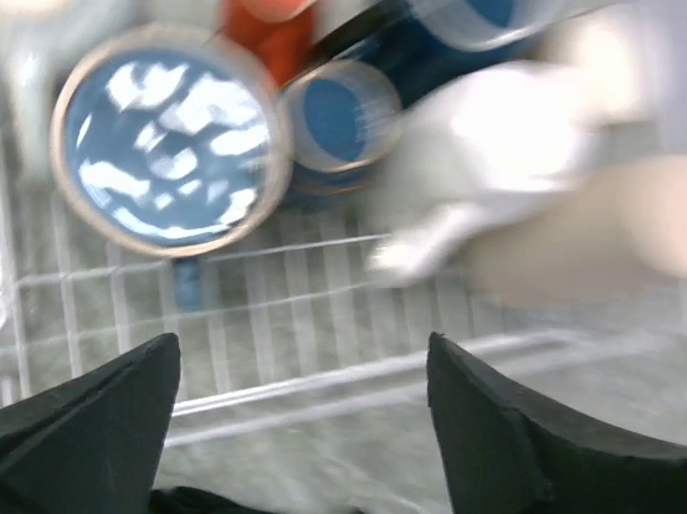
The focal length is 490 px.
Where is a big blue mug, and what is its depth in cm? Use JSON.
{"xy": [427, 39], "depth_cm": 25.2}
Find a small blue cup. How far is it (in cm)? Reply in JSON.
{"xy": [342, 104], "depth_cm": 23.7}
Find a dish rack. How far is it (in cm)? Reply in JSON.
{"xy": [27, 299], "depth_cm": 31.0}
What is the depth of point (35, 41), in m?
0.20
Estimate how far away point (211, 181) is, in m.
0.22
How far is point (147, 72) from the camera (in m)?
0.21
